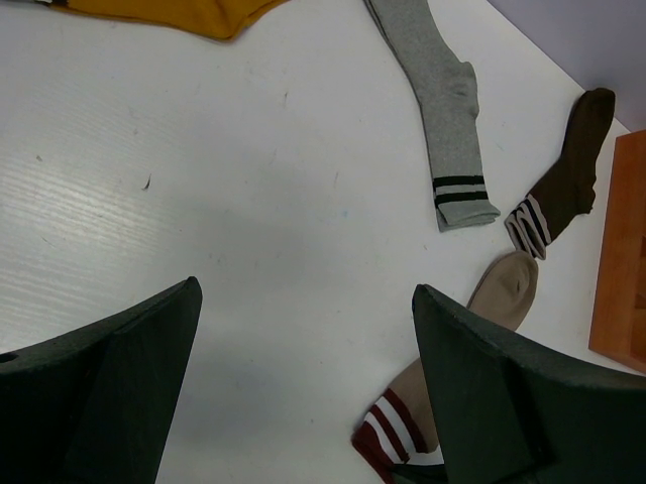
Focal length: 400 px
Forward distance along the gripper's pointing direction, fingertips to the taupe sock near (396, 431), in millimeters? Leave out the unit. 23
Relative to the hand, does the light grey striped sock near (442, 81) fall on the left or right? right
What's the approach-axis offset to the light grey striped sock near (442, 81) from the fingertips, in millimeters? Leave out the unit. 342
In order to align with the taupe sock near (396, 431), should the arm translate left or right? right
